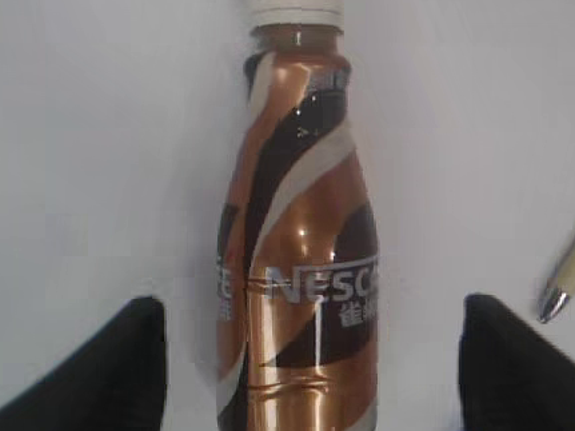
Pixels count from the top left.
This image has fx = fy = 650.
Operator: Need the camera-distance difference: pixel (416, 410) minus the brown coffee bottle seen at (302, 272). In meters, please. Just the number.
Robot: 0.076
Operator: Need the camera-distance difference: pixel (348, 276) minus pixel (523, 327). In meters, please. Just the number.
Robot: 0.107
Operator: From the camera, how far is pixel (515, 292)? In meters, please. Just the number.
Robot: 0.284
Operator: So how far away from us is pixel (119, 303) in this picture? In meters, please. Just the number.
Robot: 0.256
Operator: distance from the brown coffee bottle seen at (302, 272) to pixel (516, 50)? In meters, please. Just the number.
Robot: 0.138
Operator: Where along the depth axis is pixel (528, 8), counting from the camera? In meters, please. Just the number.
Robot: 0.266
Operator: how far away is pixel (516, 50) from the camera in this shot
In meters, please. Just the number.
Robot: 0.267
